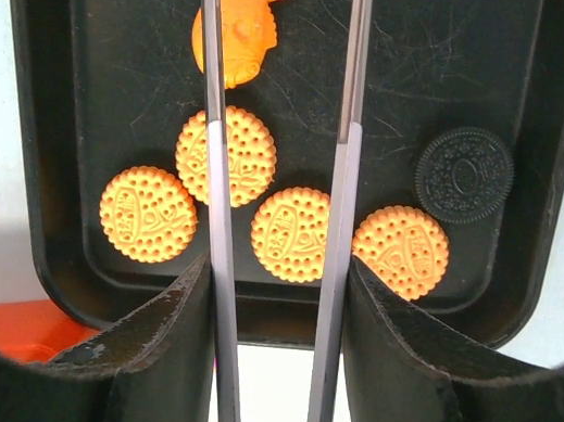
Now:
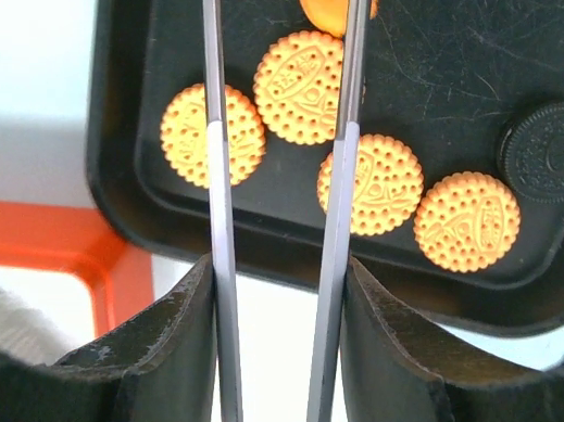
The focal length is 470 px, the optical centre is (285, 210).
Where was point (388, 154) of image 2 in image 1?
[308, 204]
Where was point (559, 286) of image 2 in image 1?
[501, 300]
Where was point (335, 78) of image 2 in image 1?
[245, 143]
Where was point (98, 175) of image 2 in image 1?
[46, 266]
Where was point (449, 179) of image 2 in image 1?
[372, 216]
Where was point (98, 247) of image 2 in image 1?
[53, 337]
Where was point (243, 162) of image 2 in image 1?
[178, 233]
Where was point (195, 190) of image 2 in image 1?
[140, 266]
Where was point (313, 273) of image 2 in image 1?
[258, 329]
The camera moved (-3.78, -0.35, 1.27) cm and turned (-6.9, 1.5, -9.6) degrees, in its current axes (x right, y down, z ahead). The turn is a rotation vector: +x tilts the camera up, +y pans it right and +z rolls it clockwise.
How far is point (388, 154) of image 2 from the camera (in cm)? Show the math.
Match in image 1: (308, 204)
Lens distortion: small
Corrected for the turn = (308, 204) rotated by (6.9, -1.5, 9.6) degrees = (301, 150)
Disparity in x = 301 - 388 = -87 px
Pixels from centre = 301 - 285 = 16 px
Depth = (focal length × move right - pixels from centre × move ahead) / disparity = (470 × (-3.78) - 16 × 1.27) / (-87) = (-1776.6 - 20.32) / (-87) = -1796.92 / (-87) = 20.7 cm
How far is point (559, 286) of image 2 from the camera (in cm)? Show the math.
Match in image 1: (501, 300)
Lens distortion: small
Corrected for the turn = (501, 300) rotated by (6.9, -1.5, 9.6) degrees = (469, 274)
Disparity in x = 469 - 559 = -90 px
Pixels from centre = 469 - 285 = 184 px
Depth = (focal length × move right - pixels from centre × move ahead) / disparity = (470 × (-3.78) - 184 × 1.27) / (-90) = (-1776.6 - 233.68) / (-90) = -2010.28 / (-90) = 22.3 cm
